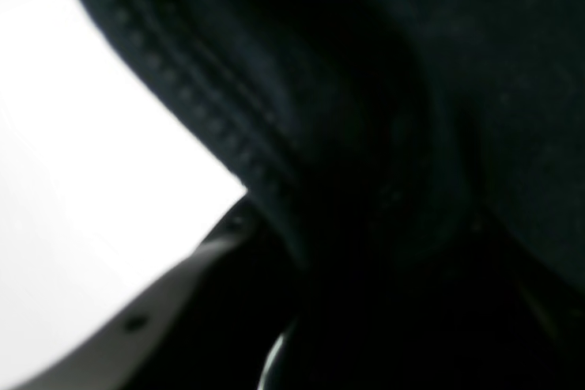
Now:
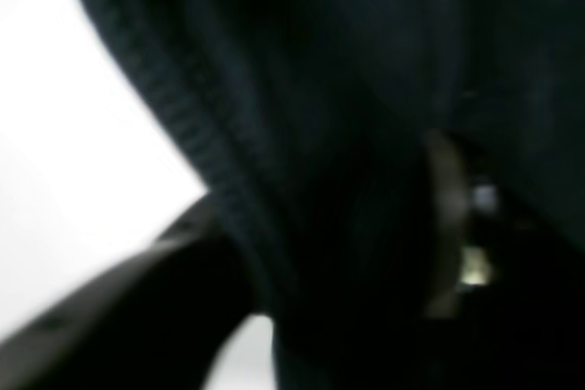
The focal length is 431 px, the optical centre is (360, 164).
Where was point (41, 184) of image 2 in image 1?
out of view
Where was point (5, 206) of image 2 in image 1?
out of view
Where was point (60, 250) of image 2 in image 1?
[6, 246]
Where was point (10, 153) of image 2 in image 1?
out of view
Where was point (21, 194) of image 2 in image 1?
out of view
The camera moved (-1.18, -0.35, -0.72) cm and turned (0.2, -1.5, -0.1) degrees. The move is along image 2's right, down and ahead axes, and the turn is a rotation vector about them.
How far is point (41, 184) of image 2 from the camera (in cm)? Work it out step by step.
Same point in image 1: out of view, so can't triangulate
Estimated depth ≈ 19.2 cm
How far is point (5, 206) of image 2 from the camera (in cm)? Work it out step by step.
Same point in image 1: out of view, so can't triangulate
Estimated depth ≈ 20.1 cm
